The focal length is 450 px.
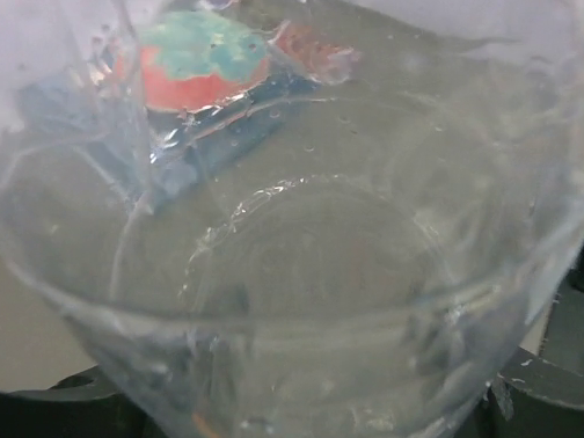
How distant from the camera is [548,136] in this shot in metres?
0.726

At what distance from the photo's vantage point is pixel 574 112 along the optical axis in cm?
75.2

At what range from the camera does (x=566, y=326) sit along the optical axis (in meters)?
0.457

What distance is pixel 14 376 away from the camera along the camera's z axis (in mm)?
439

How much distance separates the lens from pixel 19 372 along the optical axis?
0.441 m
